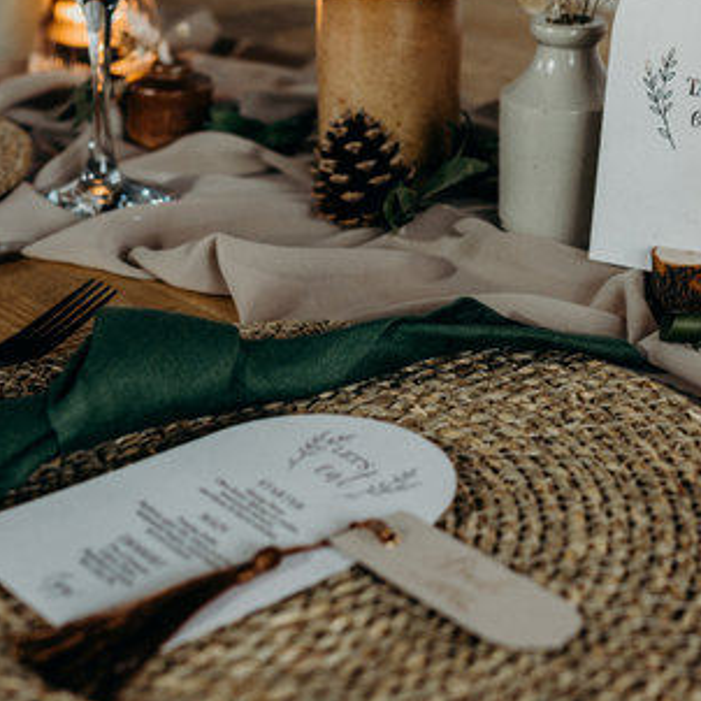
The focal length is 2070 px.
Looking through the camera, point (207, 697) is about 64 cm away.
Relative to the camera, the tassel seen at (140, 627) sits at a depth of 66 cm.
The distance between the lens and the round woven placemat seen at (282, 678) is 65 cm.
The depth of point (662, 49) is 93 cm.
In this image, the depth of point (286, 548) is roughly 70 cm.
